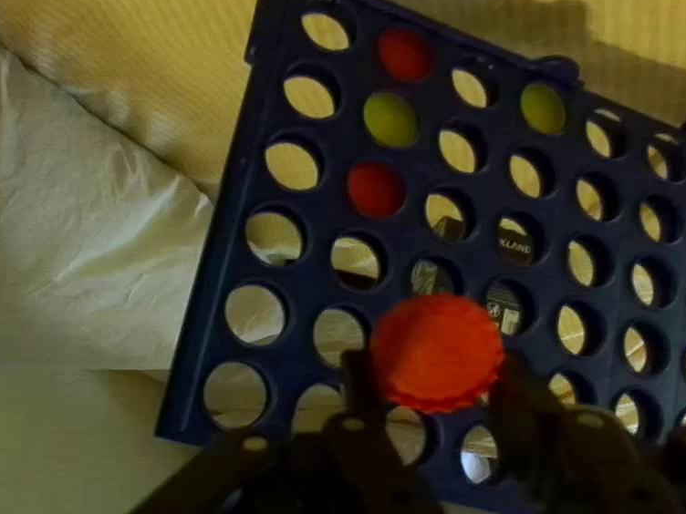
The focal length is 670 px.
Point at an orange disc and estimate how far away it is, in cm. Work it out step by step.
Pixel: (436, 350)
Opposite edges: (372, 365), (502, 340)
Apparent size = √((502 - 372)² + (365 - 340)²) = 132 px
Physical size ≈ 3.2 cm
Distance = focal length · physical size / apparent size = 670 · 3.2 / 132 = 16.2 cm
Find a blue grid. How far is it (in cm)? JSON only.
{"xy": [490, 193], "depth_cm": 26.5}
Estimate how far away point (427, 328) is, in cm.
16.1
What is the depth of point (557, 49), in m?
0.328
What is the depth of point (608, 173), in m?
0.283
